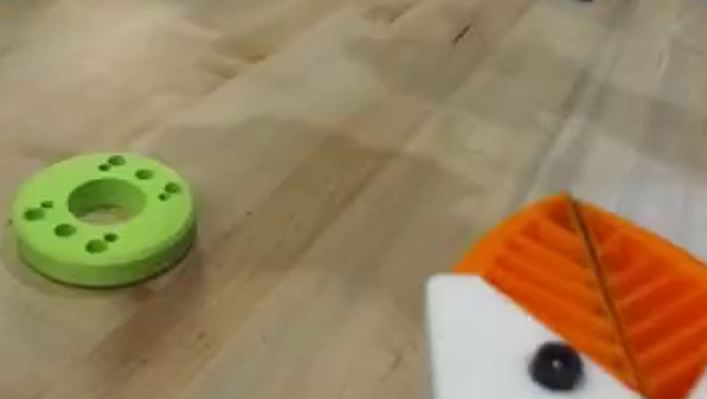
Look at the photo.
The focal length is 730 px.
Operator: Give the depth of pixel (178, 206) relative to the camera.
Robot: 39.0 cm
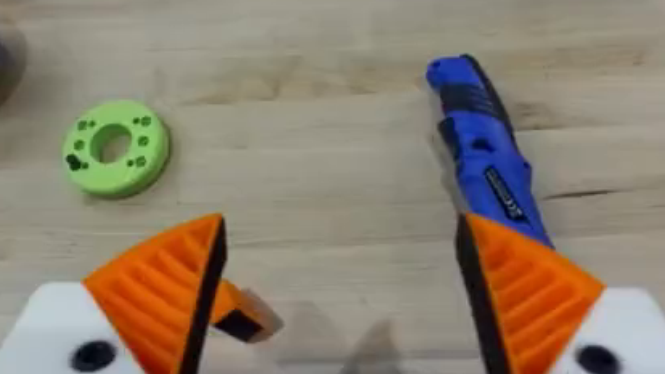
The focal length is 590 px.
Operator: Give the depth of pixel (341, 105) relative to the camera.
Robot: 51.5 cm
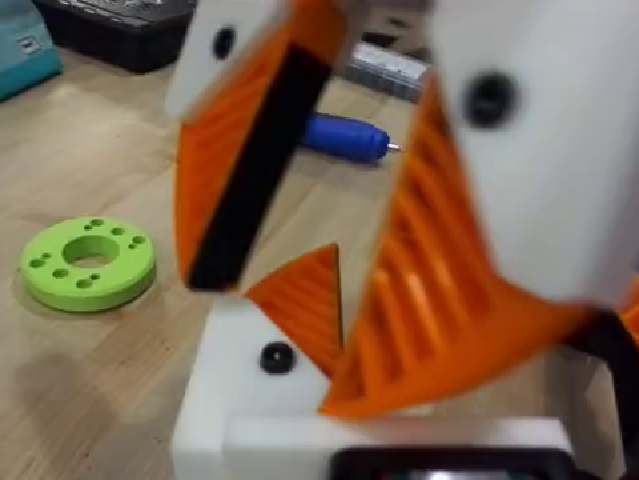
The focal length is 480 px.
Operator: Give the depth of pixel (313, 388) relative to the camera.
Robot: 10.3 cm
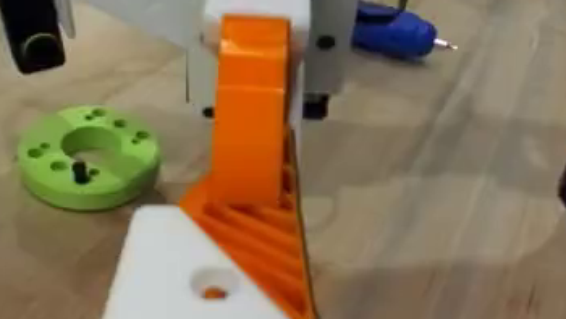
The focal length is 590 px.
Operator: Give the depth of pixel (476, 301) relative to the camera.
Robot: 37.2 cm
